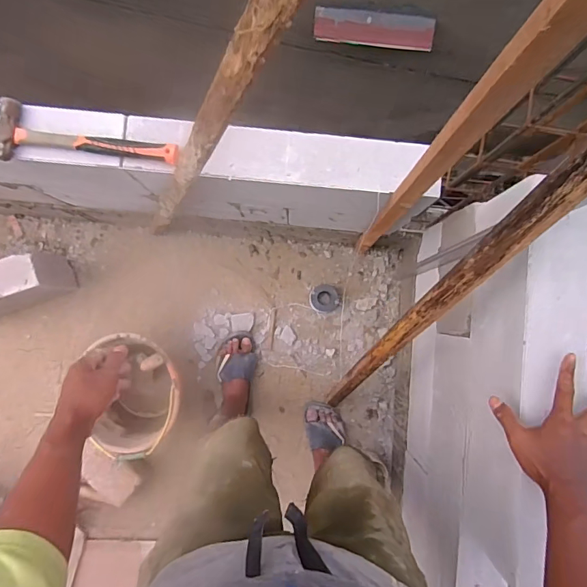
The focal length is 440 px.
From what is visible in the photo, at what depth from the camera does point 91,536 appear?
1.371 m

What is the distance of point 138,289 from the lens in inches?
56.96

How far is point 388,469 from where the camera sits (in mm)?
1342

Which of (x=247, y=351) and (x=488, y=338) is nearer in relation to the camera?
(x=488, y=338)

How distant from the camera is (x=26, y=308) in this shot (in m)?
1.427

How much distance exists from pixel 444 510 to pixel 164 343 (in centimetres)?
95.6

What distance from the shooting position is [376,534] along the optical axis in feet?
2.106

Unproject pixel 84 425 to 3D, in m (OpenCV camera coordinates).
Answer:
(-0.262, 0.167, 0.553)

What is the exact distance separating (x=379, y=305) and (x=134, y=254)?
2.660ft

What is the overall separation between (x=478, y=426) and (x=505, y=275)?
0.274m

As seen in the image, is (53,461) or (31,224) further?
(31,224)

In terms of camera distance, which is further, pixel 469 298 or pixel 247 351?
pixel 247 351

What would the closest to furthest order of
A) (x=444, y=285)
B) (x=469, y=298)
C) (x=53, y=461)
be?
(x=53, y=461) → (x=444, y=285) → (x=469, y=298)

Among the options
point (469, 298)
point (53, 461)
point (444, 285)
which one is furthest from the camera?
point (469, 298)

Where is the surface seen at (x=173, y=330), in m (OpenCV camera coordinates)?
(-0.389, 0.123, 1.431)

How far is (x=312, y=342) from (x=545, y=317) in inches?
33.44

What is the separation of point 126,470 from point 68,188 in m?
0.816

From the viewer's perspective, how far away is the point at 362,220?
1.110 meters

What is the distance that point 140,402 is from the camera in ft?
4.534

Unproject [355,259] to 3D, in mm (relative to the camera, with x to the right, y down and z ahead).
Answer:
(201, -106, 1401)

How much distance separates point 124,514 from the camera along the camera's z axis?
54.70 inches

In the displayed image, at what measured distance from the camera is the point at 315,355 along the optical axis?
139.8 cm

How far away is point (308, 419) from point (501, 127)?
99.2cm
